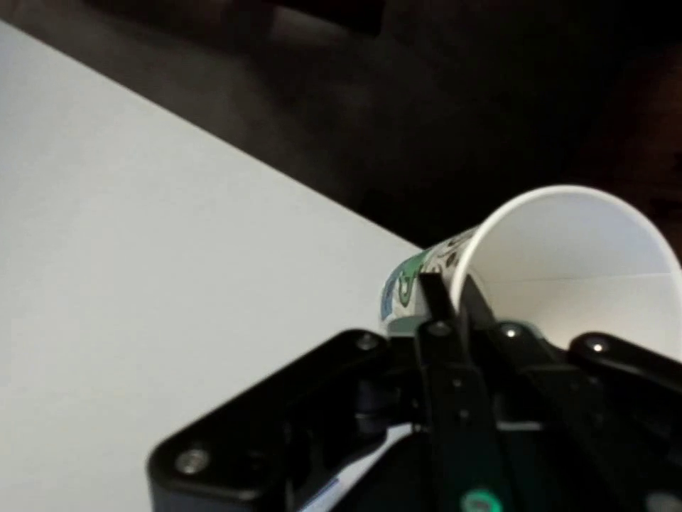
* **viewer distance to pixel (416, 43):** 1375 mm
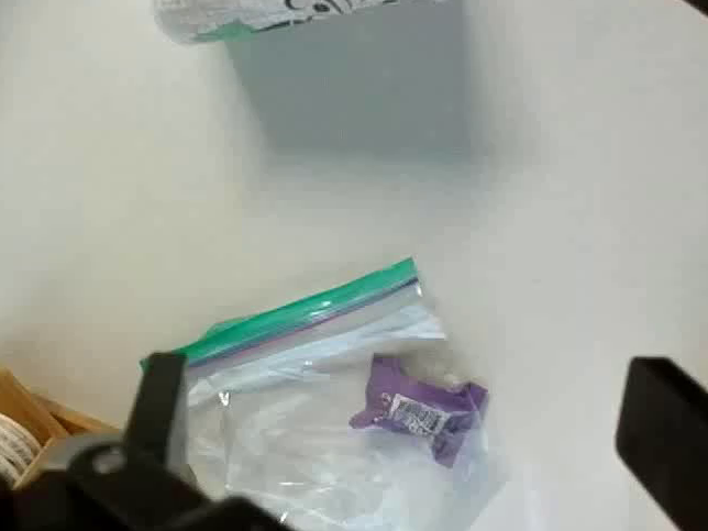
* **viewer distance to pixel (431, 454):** 442 mm
